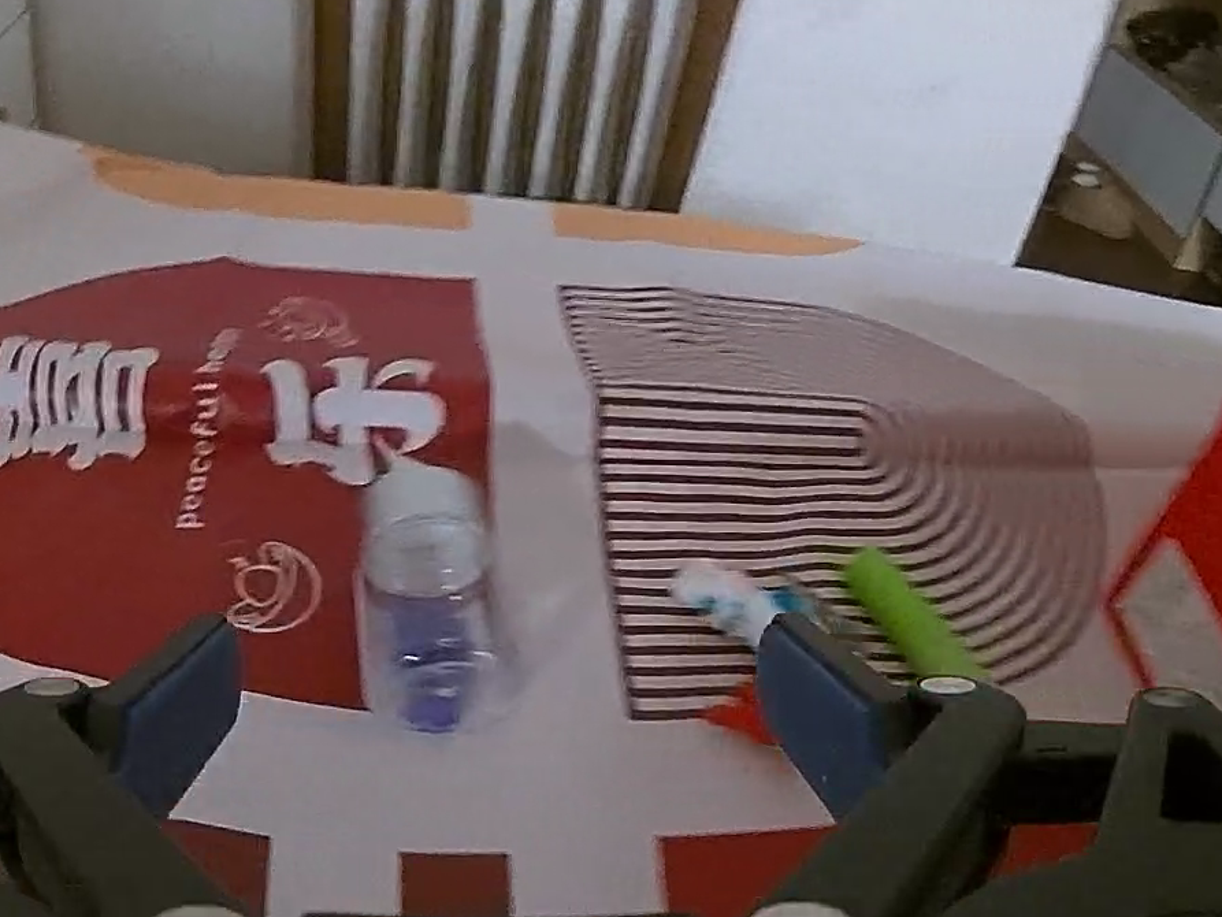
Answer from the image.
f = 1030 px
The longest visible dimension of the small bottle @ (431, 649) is 81 mm.
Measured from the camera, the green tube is 309 mm away.
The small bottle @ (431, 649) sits 271 mm from the camera.
